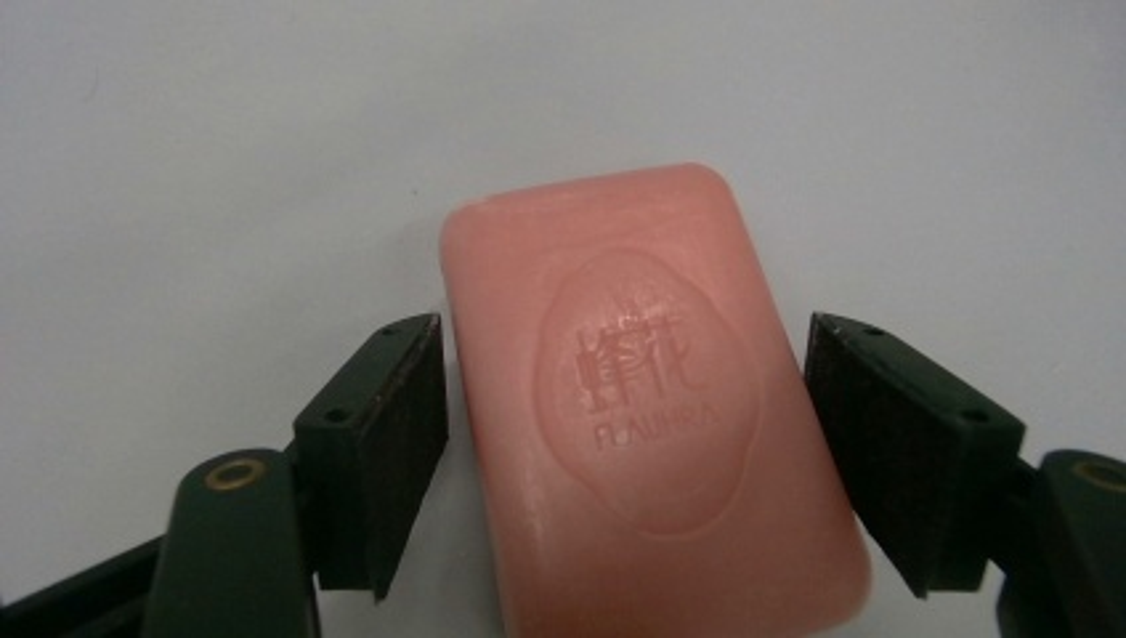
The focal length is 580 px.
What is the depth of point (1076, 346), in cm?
12.4
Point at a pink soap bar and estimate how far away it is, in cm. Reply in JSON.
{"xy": [673, 525], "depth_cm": 8.1}
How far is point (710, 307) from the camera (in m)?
0.092
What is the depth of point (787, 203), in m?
0.132
